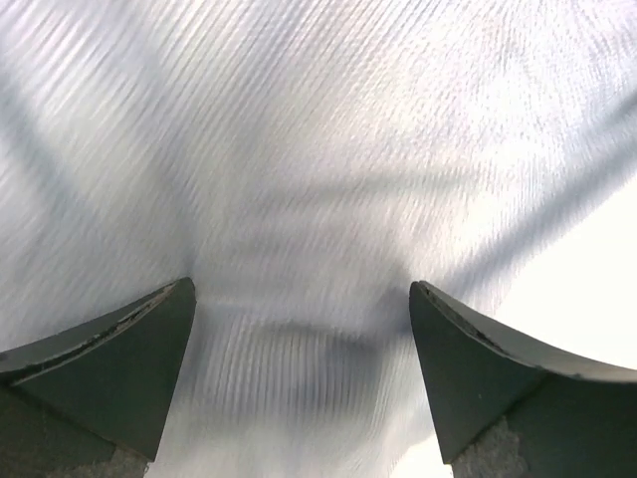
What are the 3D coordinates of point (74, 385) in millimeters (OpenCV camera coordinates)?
(-48, 28, 76)

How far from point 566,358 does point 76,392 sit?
3.87 inches

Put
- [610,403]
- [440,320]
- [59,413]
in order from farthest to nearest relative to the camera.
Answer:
[440,320]
[59,413]
[610,403]

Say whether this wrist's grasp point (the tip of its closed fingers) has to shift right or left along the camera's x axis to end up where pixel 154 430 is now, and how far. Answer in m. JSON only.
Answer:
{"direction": "left", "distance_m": 0.042}

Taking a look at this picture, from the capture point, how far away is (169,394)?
4.92 inches

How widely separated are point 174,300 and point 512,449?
0.332ft

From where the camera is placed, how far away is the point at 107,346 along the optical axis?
88 mm

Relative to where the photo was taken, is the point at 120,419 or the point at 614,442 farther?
the point at 120,419

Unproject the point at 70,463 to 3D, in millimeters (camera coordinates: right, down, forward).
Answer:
(-49, 44, 77)

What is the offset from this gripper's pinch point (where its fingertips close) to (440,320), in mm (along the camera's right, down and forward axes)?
(41, 5, -36)

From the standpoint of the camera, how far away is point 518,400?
0.228ft

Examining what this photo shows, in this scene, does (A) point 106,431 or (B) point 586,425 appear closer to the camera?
(B) point 586,425

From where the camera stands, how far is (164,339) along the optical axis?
0.120 metres

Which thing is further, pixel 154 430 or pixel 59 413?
pixel 154 430

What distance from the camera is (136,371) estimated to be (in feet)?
0.335

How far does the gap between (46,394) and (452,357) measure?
0.091m

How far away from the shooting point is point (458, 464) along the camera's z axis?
100mm

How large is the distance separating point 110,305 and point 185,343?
2.8 cm

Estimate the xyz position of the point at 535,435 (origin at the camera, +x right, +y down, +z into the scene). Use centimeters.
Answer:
(3.7, 3.2, 6.5)

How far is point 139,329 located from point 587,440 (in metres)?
0.099

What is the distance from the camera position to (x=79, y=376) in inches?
3.06

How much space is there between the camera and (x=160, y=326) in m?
0.117

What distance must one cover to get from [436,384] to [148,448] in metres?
0.085

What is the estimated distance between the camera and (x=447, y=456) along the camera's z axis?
10.7 cm

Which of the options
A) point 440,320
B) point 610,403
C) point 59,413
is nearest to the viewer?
point 610,403

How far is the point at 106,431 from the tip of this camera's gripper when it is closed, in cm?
7.9
